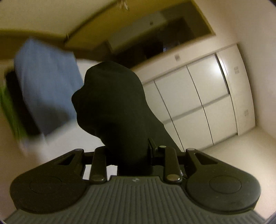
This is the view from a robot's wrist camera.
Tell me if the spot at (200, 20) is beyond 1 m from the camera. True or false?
true

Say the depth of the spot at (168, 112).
2.34 m

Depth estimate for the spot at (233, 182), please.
0.05 m

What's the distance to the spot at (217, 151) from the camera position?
2.23 m

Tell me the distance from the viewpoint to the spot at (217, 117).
2.21 m

